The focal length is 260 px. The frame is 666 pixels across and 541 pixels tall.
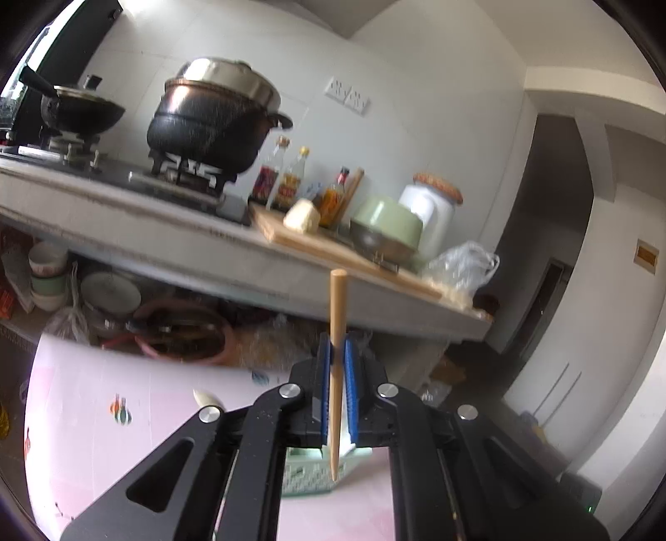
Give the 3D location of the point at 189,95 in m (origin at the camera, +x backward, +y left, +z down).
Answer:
(-0.315, 0.259, -0.334)

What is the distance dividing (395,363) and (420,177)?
658 millimetres

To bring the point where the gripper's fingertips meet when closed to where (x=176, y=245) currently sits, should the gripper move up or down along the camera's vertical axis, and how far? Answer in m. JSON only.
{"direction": "up", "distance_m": 0.081}

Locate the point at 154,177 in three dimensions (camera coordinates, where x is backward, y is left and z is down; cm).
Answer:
(-40.0, 36.7, -21.1)

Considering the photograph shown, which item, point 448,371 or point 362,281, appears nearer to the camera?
point 362,281

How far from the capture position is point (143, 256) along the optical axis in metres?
0.282

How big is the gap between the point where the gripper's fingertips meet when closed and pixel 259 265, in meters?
0.256

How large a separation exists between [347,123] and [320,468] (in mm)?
1011

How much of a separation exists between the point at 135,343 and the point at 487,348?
476.9 centimetres

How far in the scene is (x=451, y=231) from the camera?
4.051 feet

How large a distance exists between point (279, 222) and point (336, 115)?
59.3cm

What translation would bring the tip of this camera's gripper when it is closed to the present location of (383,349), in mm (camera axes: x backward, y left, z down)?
(-643, -159, 184)

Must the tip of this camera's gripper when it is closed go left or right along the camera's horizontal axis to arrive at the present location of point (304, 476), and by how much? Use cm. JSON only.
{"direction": "left", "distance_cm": 3.6}

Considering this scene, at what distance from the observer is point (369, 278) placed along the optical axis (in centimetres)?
44.7

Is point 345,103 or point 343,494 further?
point 345,103

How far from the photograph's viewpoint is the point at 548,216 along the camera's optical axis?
10.877 feet

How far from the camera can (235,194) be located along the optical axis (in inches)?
31.54

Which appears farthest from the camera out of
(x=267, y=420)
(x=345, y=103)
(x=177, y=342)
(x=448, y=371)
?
(x=448, y=371)

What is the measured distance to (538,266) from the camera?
349.5cm

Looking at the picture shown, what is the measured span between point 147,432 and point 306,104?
3.311 feet

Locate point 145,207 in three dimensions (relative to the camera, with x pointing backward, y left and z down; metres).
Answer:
(-0.261, 0.249, -0.096)

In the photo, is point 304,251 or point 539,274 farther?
point 539,274

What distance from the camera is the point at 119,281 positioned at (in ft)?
1.852

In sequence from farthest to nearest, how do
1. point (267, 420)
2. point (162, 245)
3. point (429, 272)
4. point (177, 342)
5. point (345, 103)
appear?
point (345, 103)
point (429, 272)
point (177, 342)
point (162, 245)
point (267, 420)

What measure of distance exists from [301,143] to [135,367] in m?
0.834

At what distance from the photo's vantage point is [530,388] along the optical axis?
1858 mm

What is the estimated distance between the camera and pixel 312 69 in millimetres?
699
